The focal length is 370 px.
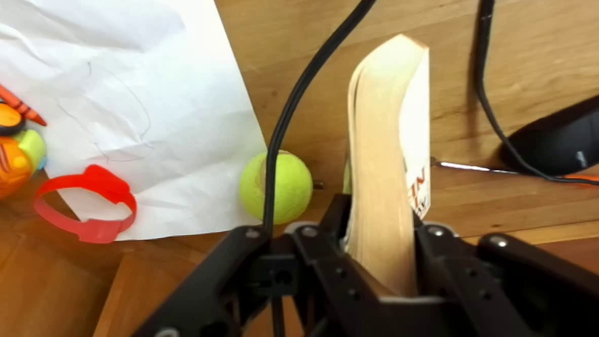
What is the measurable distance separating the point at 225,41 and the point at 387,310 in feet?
0.721

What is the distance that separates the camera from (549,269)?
10.6 cm

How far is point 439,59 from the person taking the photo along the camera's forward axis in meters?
0.261

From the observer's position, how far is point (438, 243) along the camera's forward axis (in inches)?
4.78

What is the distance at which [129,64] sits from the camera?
0.875ft

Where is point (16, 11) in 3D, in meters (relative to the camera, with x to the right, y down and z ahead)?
(-0.179, -0.099, 0.237)

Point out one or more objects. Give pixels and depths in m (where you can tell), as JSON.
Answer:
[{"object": "thick paperback book", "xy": [385, 158], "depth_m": 0.149}, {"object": "cable", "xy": [292, 100]}]

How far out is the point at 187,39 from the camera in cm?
25.2

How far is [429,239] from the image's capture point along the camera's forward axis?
12.6cm

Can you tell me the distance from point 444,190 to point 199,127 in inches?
9.25

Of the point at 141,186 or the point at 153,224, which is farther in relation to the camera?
the point at 153,224

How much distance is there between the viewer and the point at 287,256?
4.66 inches

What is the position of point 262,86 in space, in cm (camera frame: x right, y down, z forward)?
(-2.8, -6.2, 28.3)

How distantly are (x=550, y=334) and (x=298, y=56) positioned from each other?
213 millimetres

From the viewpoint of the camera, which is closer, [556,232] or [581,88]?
[581,88]

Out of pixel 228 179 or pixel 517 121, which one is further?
pixel 228 179

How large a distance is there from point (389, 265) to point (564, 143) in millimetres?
227

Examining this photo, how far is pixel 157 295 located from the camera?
444mm
